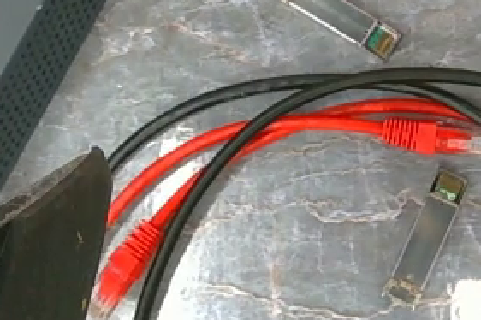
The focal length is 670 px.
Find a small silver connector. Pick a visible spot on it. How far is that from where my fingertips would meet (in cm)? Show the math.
Where the fingertips would meet: pixel (298, 170), depth ~ 14.9 cm
Small silver connector: pixel (425, 242), depth ~ 27.2 cm
Forward = object depth - fingertip depth = 27.2 - 14.9 = 12.3 cm
Right of the fingertips ~ 5.0 cm
Down from the fingertips ~ 4.6 cm
Total distance = sqrt(forward**2 + right**2 + down**2) = sqrt(12.3**2 + 5.0**2 + 4.6**2) = 14.1 cm
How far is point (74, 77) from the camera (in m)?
0.306
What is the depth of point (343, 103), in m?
0.282
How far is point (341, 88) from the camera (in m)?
0.277
